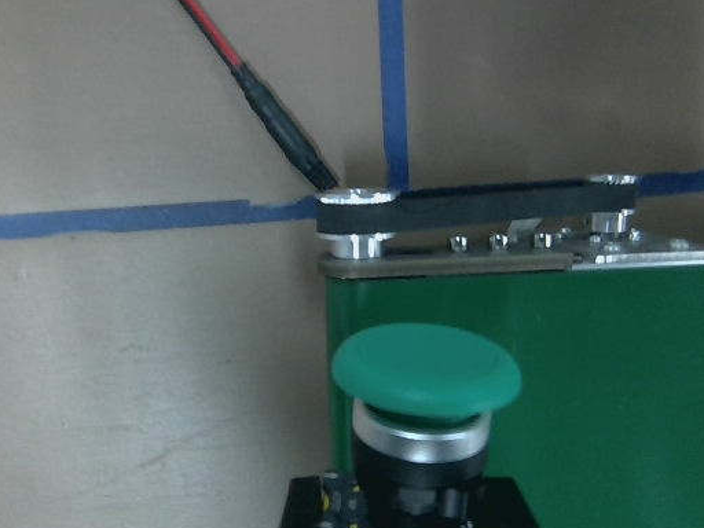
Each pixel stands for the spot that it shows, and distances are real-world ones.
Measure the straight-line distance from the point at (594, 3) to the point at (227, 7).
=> 14.9cm
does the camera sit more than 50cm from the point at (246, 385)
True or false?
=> false
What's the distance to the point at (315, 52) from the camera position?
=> 25.7cm
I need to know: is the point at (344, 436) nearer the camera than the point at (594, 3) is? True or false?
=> true
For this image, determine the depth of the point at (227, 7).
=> 25.0cm
